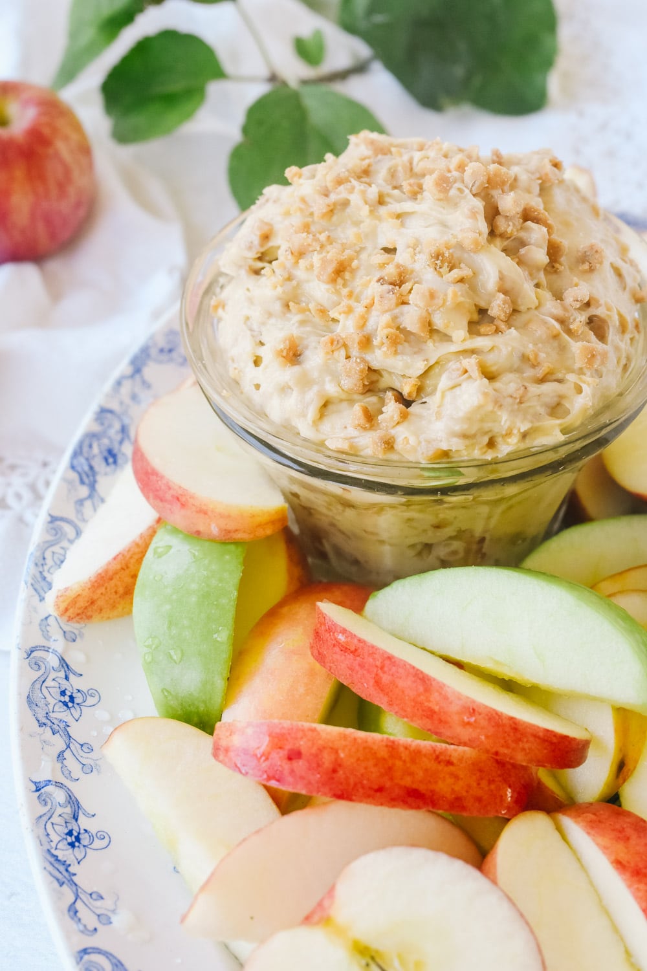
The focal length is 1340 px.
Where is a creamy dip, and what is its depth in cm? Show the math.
Pixel: (428, 301)
Endpoints: (216, 298), (638, 304)
Apparent size = √((638 − 216)² + (304 − 298)²) = 422 px
True size ≈ 9.4 cm
Depth = focal length × true size / apparent size = 1340 × 9.4 / 422 = 29.8 cm
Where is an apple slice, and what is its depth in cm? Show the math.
Pixel: (371, 768)
Endpoints: (214, 742), (528, 792)
Apparent size = √((528 − 214)² + (792 − 742)²) = 318 px
True size ≈ 6.5 cm
Depth = focal length × true size / apparent size = 1340 × 6.5 / 318 = 27.4 cm
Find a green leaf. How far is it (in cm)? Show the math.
Pixel: (292, 135)
Endpoints: (228, 174), (350, 100)
Apparent size = √((350 − 228)² + (174 − 100)²) = 143 px
True size ≈ 4.8 cm
Depth = focal length × true size / apparent size = 1340 × 4.8 / 143 = 45.0 cm
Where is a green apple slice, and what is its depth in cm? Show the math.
Pixel: (187, 622)
Endpoints: (187, 537), (187, 721)
Apparent size = 721 − 537 = 184 px
True size ≈ 4.2 cm
Depth = focal length × true size / apparent size = 1340 × 4.2 / 184 = 30.6 cm
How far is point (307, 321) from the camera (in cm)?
30.1
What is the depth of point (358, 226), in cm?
30.5
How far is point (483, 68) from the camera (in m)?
0.500
